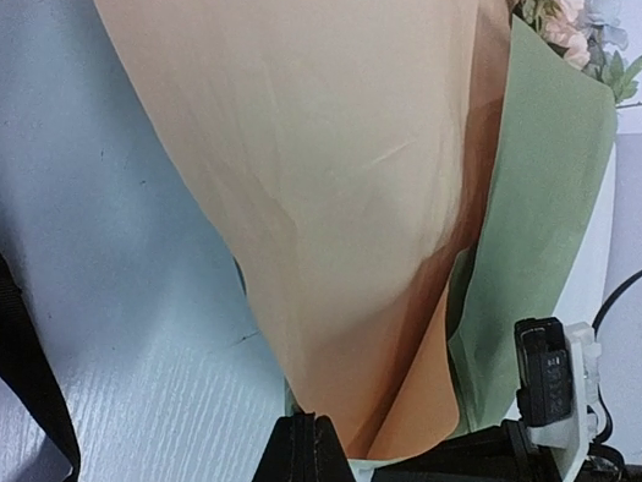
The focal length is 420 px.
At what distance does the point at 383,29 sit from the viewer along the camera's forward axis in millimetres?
204

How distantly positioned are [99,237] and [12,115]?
0.165ft

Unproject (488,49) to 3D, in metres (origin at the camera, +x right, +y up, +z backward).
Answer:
(0.133, 0.148, -0.284)

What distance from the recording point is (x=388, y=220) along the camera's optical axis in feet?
0.689

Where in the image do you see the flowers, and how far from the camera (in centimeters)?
(550,0), 29.3 centimeters

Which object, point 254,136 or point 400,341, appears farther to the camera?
point 400,341

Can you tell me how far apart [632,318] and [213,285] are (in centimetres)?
81.5

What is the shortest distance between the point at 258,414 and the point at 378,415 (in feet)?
0.231

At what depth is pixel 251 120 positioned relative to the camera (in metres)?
0.157

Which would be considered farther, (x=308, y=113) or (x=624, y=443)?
(x=624, y=443)

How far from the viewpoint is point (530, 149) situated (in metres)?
0.253

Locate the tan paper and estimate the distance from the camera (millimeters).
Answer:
(318, 176), 180 millimeters

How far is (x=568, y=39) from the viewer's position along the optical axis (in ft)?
1.017

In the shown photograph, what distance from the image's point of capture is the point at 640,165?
0.702 m

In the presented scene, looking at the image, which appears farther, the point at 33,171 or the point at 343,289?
the point at 343,289

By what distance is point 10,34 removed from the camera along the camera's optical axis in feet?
0.314

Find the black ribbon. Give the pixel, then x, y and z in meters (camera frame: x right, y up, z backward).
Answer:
[6,350], at (-0.098, -0.036, -0.102)

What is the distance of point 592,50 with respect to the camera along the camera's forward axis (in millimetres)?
311

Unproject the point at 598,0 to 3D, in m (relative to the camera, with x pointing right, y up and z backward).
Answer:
(0.263, 0.219, -0.284)

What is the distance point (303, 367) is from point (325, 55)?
14.2cm
